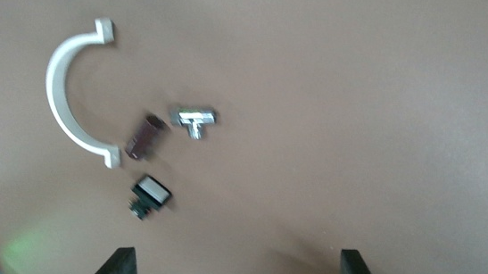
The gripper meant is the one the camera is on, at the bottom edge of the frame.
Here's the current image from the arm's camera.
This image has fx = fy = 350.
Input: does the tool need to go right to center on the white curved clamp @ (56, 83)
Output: no
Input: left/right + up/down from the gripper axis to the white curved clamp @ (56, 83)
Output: left: 27.3 centimeters, then up: 11.0 centimeters
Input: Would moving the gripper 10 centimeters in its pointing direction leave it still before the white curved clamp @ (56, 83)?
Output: yes
